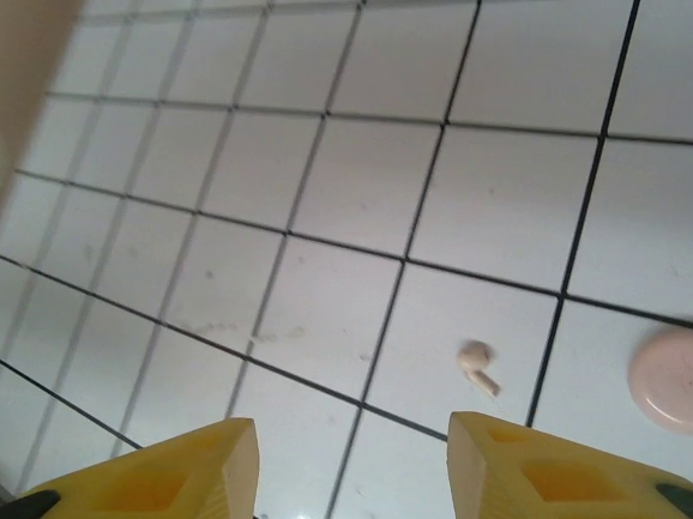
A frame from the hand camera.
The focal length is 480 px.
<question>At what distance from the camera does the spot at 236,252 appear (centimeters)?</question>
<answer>38.5</answer>
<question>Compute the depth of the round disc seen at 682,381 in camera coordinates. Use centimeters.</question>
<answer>22.4</answer>
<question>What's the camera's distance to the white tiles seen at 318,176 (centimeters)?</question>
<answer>36.8</answer>
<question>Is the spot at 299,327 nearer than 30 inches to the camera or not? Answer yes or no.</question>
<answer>yes</answer>
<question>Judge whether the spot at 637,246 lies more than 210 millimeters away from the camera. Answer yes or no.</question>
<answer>yes</answer>
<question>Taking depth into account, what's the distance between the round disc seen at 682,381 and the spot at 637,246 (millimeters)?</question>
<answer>76</answer>
